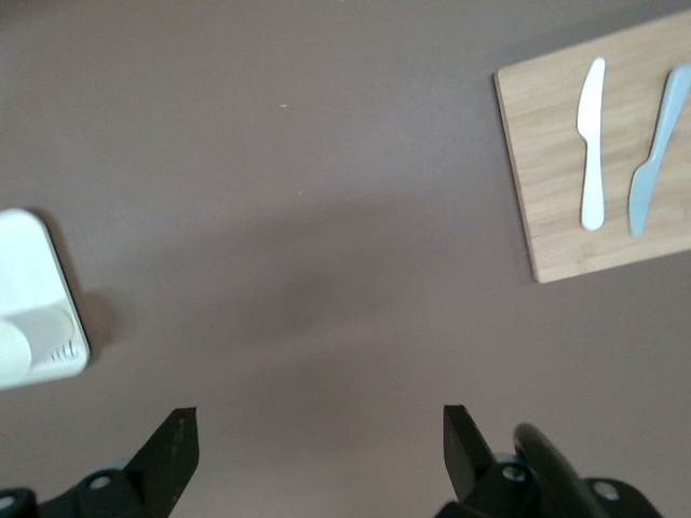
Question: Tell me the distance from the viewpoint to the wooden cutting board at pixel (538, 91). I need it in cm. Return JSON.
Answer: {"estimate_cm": 43.3}

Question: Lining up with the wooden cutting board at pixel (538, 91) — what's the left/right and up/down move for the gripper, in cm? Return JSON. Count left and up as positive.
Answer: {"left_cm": -21.2, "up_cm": 20.4}

